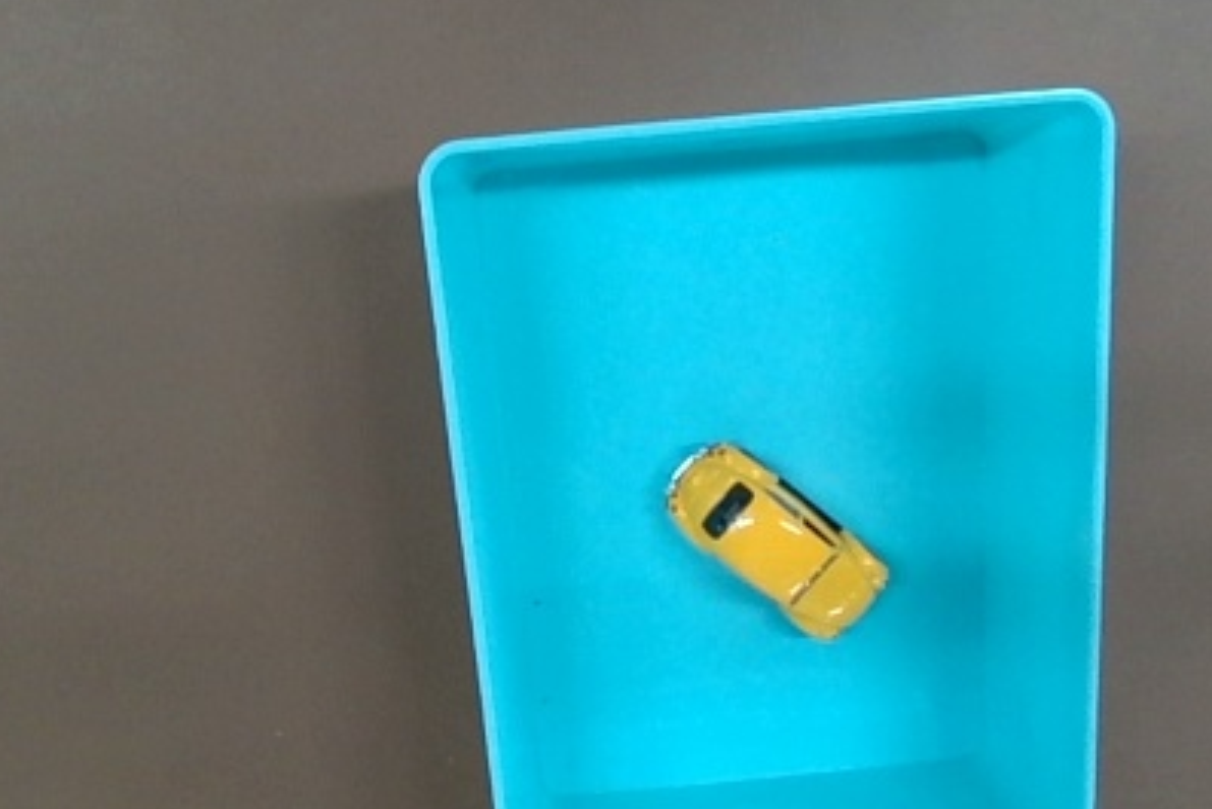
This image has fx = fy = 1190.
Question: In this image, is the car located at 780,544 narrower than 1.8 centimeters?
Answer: Nope.

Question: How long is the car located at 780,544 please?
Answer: I'd put the car located at 780,544 at 10.6 centimeters.

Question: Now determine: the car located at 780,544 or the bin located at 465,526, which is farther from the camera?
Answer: The car, I'd say.

